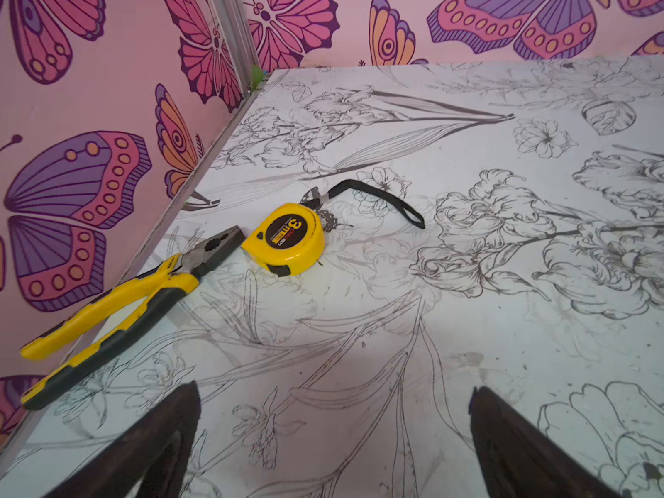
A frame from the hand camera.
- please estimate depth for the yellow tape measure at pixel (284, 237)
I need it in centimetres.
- 21.8 centimetres
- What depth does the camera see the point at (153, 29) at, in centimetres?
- 32.0 centimetres
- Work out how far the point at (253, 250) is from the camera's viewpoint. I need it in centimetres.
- 21.7 centimetres
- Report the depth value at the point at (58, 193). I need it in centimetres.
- 24.7 centimetres
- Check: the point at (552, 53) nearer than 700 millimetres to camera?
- yes
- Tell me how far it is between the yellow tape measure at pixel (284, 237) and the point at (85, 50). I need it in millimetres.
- 254 millimetres
